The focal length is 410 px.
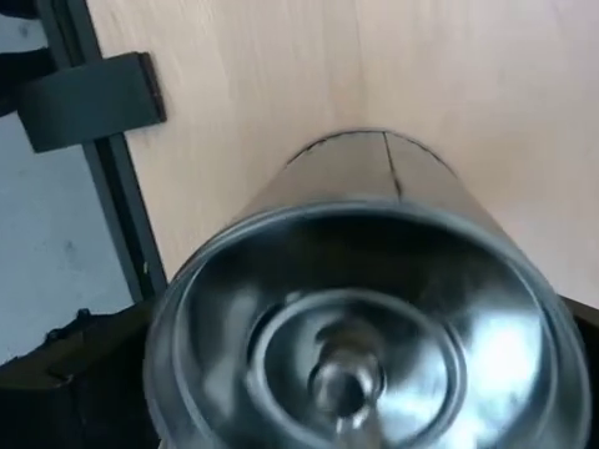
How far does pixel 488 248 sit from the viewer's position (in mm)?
67

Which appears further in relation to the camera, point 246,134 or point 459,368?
point 246,134

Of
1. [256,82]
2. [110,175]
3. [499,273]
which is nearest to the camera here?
[499,273]

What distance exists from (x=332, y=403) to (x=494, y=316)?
0.112 feet

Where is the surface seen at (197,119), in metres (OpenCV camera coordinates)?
(-0.037, -0.038, 0.148)

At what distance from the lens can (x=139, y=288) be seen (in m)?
0.176

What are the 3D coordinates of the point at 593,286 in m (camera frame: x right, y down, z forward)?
(0.106, 0.022, 0.141)

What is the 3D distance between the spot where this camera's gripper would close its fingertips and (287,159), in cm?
6.0

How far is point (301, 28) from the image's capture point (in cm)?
13.2

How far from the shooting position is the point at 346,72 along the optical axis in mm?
134

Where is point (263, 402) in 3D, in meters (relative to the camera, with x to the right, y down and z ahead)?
(-0.007, 0.037, 0.084)

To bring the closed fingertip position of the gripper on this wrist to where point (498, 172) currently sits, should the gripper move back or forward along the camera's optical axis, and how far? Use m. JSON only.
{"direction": "forward", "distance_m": 0.026}

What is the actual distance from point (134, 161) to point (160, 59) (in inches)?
1.56

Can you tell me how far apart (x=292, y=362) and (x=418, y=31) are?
0.350 ft

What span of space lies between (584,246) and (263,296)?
0.399 feet

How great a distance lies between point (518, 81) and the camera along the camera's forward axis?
4.93 inches

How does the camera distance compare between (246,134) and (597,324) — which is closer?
(597,324)

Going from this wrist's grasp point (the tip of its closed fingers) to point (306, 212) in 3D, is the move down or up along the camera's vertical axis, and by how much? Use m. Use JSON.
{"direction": "up", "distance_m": 0.021}

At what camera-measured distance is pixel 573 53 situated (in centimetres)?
12.0

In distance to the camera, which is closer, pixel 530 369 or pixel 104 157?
pixel 530 369

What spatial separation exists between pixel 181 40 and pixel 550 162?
0.431 ft

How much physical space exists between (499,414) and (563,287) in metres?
0.089

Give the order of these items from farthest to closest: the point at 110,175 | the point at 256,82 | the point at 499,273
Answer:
the point at 110,175 > the point at 256,82 > the point at 499,273

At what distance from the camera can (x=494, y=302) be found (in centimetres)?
7.2

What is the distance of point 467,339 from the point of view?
7.4cm

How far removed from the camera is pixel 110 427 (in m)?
0.070

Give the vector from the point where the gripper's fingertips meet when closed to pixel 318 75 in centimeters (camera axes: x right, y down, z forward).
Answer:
(-0.7, -6.9, 2.7)
